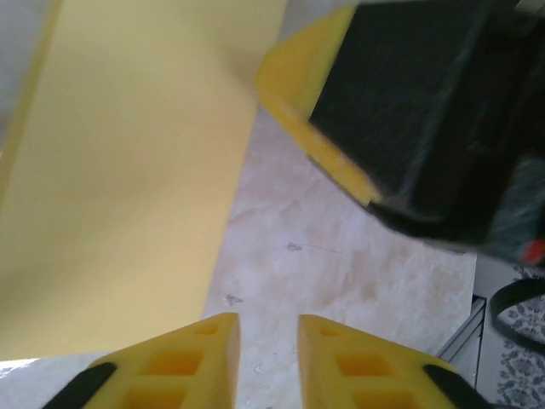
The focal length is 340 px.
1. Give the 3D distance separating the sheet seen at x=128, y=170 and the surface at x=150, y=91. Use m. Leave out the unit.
0.035
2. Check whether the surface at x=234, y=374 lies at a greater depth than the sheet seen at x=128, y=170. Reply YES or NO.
NO
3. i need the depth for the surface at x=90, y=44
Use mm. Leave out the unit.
122
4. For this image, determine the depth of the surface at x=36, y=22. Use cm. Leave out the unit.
11.0
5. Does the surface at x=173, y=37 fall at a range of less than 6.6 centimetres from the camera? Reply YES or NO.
NO
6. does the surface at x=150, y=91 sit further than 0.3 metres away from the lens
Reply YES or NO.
NO
